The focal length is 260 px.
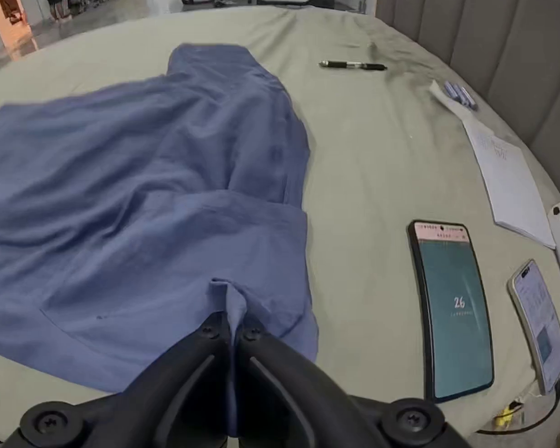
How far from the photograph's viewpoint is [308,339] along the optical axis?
15.4 cm

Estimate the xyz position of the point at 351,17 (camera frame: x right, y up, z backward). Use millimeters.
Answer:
(296, 719, -711)

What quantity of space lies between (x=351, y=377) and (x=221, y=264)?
0.13m

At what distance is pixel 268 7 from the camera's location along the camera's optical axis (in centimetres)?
71.5

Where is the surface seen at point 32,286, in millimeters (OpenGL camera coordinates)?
(-182, -53, -128)

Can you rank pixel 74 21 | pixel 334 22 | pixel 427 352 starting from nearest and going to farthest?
pixel 427 352
pixel 334 22
pixel 74 21

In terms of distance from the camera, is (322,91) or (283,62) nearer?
(322,91)

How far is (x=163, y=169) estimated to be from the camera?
232 mm

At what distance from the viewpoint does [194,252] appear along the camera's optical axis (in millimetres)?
168

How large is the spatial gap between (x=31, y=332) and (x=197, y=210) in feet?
0.51

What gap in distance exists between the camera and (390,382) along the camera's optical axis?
6.52 inches

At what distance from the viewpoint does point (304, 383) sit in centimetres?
6.9

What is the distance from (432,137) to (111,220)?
412 millimetres

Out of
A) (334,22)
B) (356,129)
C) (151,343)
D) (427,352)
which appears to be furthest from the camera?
(334,22)

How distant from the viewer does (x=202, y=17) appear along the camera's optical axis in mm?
618

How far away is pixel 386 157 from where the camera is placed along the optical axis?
29.1cm

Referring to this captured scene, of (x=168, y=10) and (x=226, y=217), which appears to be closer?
(x=226, y=217)

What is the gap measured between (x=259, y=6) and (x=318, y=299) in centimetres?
100.4

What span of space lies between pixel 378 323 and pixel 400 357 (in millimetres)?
34

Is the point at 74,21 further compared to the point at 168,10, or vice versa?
the point at 74,21

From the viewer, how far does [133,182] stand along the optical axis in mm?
220

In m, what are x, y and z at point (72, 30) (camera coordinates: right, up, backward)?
(-3.350, 3.329, -2.516)

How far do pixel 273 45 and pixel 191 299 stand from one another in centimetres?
52.3
